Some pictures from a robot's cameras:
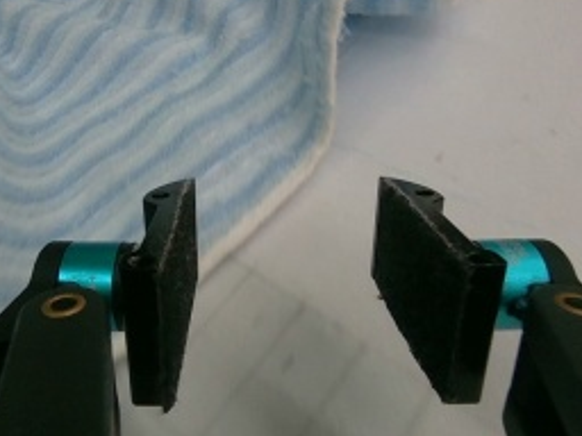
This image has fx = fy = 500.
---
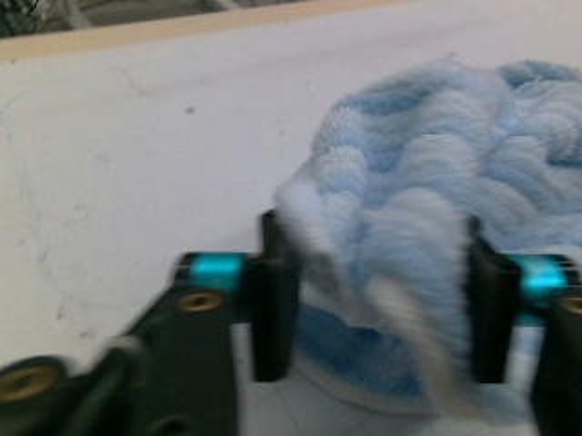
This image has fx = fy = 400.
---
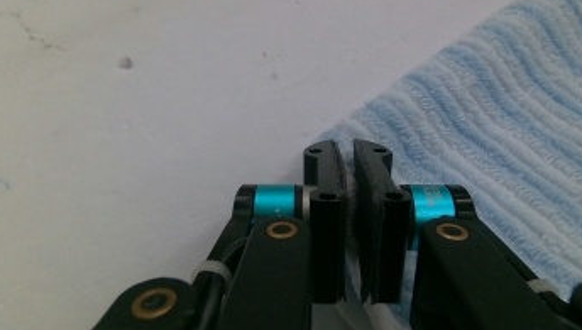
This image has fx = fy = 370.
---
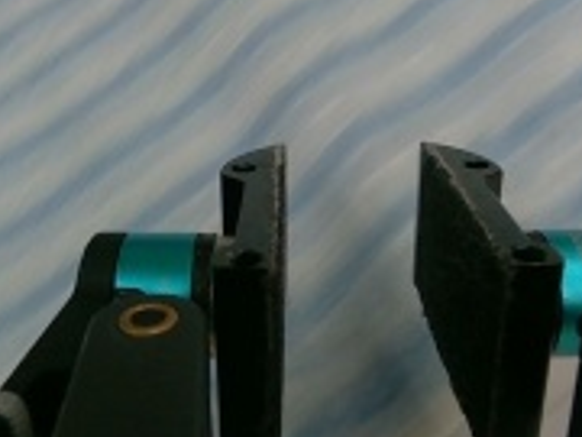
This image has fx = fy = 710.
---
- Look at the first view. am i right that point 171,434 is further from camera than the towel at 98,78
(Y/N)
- N
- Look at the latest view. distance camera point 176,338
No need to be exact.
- around 0.06 metres
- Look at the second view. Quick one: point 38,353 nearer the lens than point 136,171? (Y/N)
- Y
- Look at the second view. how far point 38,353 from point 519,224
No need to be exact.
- around 0.16 metres
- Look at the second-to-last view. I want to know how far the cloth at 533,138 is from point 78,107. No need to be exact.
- around 0.15 metres
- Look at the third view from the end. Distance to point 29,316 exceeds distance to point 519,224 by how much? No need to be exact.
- around 0.05 metres
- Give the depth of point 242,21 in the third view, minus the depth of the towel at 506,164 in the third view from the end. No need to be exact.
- 0.06 metres
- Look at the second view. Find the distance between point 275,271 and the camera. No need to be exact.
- around 0.08 metres
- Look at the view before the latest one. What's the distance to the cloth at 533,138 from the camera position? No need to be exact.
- around 0.11 metres
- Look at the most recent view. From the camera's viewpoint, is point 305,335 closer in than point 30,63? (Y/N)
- Y
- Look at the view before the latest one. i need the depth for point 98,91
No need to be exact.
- around 0.14 metres
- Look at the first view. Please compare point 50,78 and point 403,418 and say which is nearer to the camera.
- point 403,418
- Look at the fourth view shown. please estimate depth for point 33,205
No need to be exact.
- around 0.15 metres
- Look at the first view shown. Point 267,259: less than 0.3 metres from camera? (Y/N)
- Y
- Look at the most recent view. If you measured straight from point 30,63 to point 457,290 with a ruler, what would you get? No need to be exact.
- around 0.13 metres
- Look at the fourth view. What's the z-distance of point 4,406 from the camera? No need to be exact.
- around 0.06 metres
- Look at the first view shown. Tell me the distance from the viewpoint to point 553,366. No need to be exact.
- around 0.07 metres
